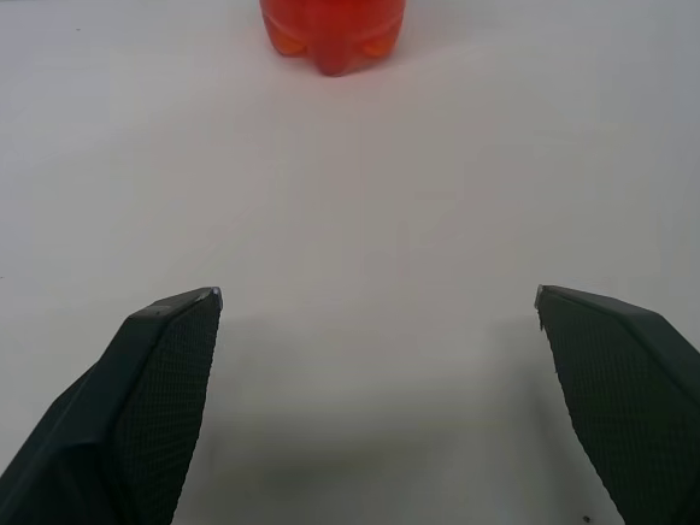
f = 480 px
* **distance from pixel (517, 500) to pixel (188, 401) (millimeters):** 61
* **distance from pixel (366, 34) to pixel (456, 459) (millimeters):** 148
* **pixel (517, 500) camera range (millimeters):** 86
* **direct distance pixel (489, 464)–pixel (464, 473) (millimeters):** 5
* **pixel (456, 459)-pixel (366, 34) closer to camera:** pixel (456, 459)
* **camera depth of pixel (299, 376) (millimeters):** 93
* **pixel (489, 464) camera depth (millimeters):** 89
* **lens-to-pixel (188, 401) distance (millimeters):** 80
